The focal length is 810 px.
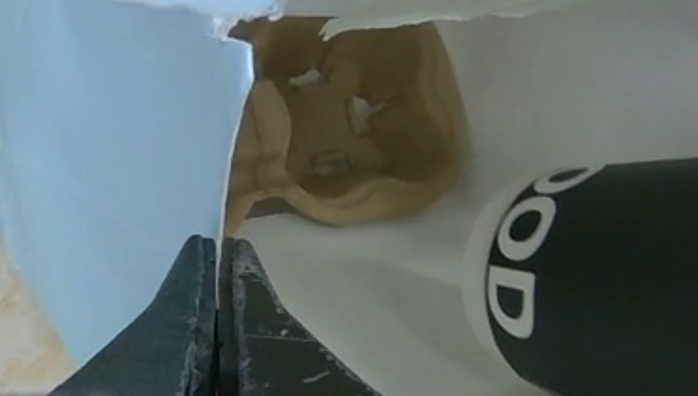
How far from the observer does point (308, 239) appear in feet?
1.087

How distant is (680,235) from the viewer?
7.26 inches

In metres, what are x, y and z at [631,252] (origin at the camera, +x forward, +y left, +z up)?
(0.193, -0.062, -0.012)

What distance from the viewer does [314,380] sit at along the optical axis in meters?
0.086

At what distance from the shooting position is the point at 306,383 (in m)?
0.085

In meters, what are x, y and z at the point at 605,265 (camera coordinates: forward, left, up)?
(0.197, -0.057, -0.015)

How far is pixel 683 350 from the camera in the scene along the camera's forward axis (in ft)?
0.587

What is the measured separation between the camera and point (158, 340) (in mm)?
95

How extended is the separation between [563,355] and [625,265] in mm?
30

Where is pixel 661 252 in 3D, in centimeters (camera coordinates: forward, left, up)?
(18.6, -6.6, -1.1)

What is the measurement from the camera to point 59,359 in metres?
0.366

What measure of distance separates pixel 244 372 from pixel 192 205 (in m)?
0.067

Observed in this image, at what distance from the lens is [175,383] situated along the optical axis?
0.270 feet

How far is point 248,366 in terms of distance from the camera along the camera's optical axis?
8.9 cm
